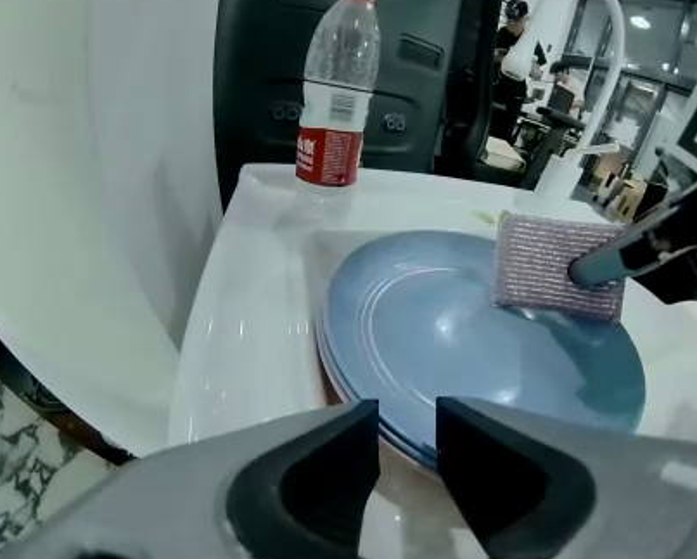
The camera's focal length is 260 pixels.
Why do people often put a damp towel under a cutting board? It keeps the board from sliding around while they chop.
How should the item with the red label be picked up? Grip gently around its middle, keeping it upright
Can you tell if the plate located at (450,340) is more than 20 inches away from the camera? No
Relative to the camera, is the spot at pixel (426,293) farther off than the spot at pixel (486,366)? Yes
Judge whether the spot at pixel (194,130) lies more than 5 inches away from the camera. Yes
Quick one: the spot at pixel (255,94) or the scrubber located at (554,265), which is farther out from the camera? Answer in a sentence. The spot at pixel (255,94) is farther.
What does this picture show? A gripper's jaws reach toward stacked blue plates in a white basin while another tool holds a scrubbing sponge against the top plate, with a bottle standing behind.
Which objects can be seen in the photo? Plates, sponge, bottle, faucet, gripper jaws, people
